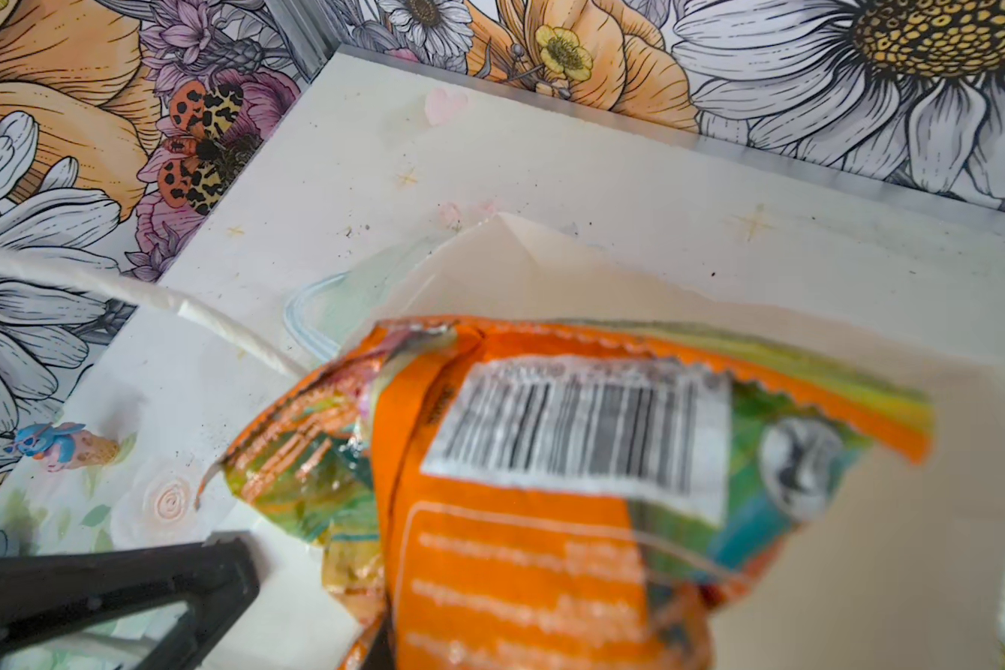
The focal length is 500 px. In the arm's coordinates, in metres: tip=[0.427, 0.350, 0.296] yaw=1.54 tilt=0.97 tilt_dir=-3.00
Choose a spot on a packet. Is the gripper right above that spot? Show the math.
Packet: at (551, 482)
Where the gripper would land: (493, 569)
Error right in the image ≈ 0.017 m
Error up in the image ≈ 0.009 m
Image right, in the arm's axes = (cos(yaw), sin(yaw)) = (cos(1.54), sin(1.54)) = (0.031, 1.000)
Image up, in the arm's axes = (-sin(yaw), cos(yaw)) = (-1.000, 0.031)
Move = error right * image right + error up * image up = 0.017 * (0.031, 1.000) + 0.009 * (-1.000, 0.031) = (-0.008, 0.017) m
New position = tip + move = (0.427, 0.350) + (-0.008, 0.017) = (0.419, 0.367) m
Distance to move = sqrt((-0.008)^2 + 0.017^2) = 0.019 m
Lined up (within 0.02 m)? 0.019 < 0.02, so yes
